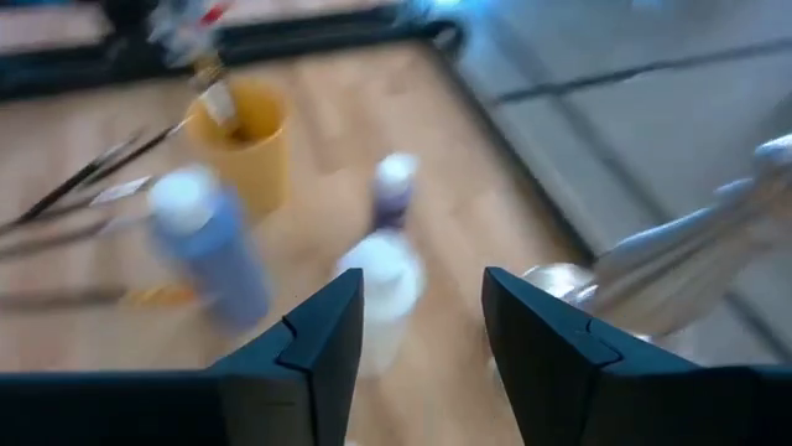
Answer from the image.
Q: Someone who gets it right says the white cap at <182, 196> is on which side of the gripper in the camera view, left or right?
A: left
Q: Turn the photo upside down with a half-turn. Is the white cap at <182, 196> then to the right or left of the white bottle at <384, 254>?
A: right
